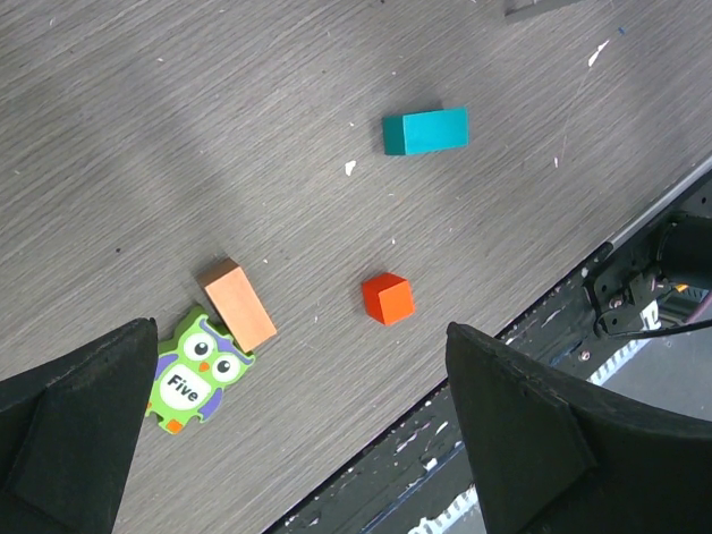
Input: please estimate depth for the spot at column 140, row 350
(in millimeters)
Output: 128
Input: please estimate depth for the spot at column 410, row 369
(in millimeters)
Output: 387
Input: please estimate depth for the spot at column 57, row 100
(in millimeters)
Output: 239
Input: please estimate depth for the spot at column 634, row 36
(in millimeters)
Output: 419
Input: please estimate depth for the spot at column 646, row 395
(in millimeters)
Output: 539
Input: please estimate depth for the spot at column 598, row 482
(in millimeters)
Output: 75
